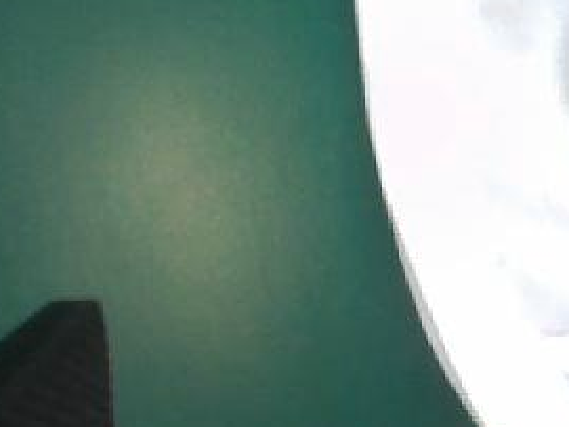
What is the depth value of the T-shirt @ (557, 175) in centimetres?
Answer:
24.4 cm
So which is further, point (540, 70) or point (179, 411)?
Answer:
Point (179, 411)
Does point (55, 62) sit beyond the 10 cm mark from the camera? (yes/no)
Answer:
Yes
